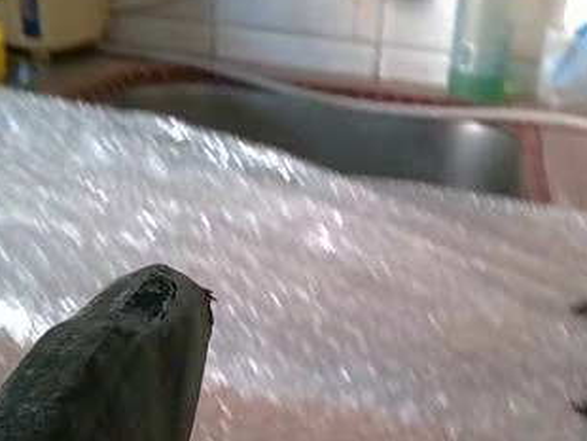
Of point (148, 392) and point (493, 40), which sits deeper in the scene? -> Point (493, 40) is further away.
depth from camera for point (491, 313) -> 33.4 centimetres or so.
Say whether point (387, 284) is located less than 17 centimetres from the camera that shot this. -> No.
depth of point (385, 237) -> Estimated at 37.6 centimetres.
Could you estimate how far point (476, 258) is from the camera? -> Roughly 36.8 centimetres from the viewpoint.
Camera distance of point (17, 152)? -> Maybe 47.1 centimetres.
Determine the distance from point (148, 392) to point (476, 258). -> Around 30.6 centimetres.
